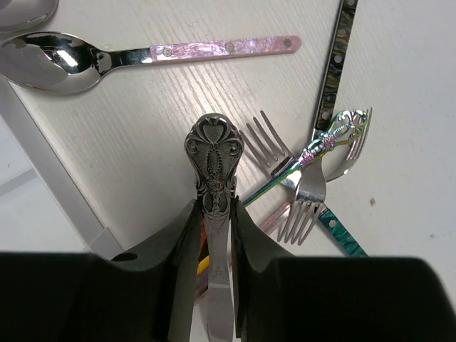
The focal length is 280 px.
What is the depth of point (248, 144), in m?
0.225
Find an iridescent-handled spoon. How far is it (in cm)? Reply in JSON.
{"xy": [54, 62], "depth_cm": 18.2}
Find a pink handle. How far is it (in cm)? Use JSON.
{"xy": [283, 44], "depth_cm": 21.4}
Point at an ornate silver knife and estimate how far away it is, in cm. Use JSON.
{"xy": [214, 144], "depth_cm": 12.9}
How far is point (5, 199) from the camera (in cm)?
20.0
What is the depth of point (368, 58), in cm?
23.2
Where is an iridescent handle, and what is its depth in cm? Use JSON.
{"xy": [326, 217], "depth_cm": 22.6}
